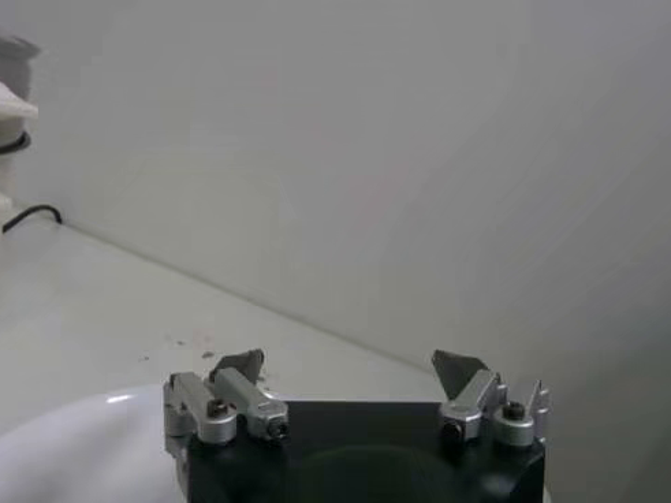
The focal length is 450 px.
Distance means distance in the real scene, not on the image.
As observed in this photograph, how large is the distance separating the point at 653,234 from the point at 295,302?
1.309ft

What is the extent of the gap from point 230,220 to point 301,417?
1.401ft

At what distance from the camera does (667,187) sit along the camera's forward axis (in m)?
0.451

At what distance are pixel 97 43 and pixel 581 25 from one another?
54.4cm

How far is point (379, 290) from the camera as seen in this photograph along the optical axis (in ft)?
1.758

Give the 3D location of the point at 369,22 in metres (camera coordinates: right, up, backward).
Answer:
(0.036, 0.244, -0.476)

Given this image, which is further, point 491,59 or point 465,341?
point 465,341

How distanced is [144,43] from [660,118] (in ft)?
1.867

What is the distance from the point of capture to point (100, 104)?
0.555 m

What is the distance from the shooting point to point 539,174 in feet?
1.548

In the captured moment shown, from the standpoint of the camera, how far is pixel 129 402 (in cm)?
31.1

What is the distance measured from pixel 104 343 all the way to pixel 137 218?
0.232 m

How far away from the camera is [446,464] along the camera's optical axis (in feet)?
0.433

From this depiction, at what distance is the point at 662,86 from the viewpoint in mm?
434

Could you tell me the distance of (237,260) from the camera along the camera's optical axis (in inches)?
22.16

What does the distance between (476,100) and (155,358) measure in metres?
0.406

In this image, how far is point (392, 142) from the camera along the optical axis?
0.496 metres

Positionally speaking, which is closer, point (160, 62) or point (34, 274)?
point (34, 274)

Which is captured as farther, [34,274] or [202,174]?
[202,174]

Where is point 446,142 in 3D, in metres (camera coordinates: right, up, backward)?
(0.119, 0.117, -0.485)

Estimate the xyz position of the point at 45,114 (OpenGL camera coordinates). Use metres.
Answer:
(-0.377, 0.178, -0.572)
